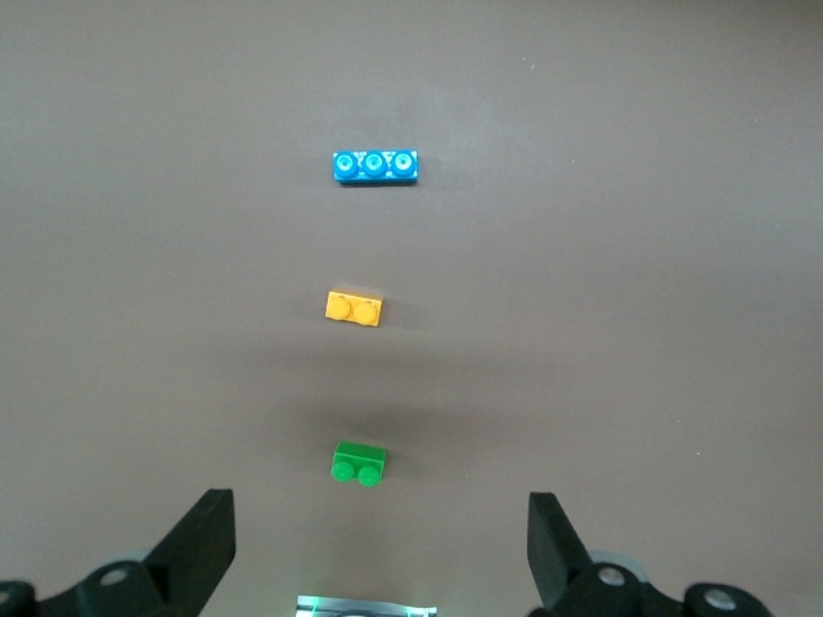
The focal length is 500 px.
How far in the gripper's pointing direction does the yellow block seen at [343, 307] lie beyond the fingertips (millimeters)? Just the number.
414
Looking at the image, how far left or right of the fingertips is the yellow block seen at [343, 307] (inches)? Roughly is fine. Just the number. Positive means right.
-3
